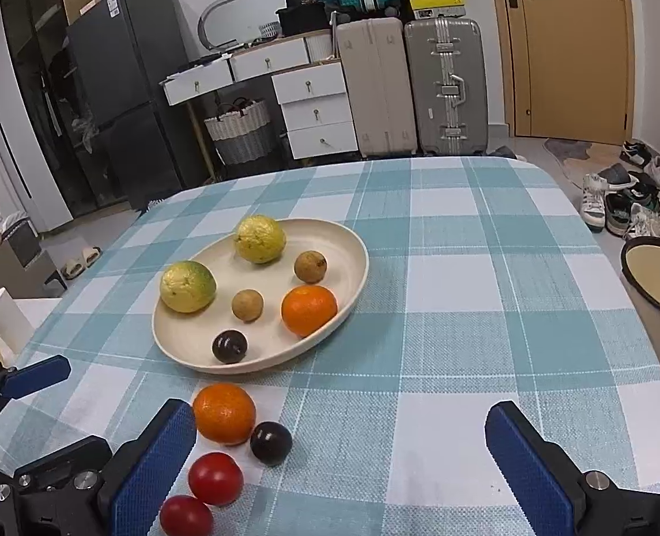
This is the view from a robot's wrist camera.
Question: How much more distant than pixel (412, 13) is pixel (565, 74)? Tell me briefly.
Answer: That's about 0.45m.

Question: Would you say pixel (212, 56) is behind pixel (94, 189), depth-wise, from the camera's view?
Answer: Nope

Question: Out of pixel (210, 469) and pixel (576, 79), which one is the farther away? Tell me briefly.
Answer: Pixel (576, 79) is further away.

